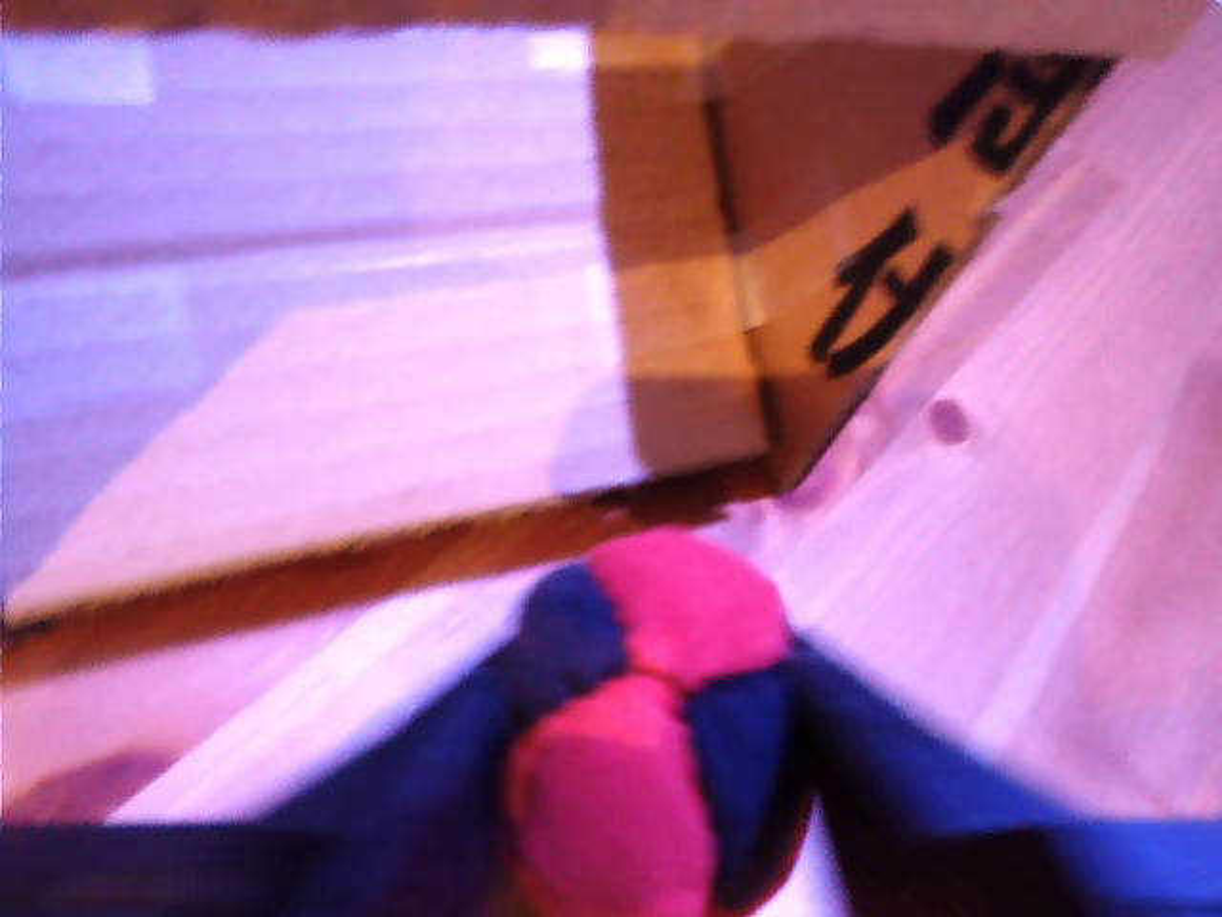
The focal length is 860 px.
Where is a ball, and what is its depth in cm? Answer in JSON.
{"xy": [659, 747], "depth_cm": 8.8}
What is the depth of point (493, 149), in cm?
15.8
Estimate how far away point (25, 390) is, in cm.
12.8
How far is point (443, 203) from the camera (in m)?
0.154
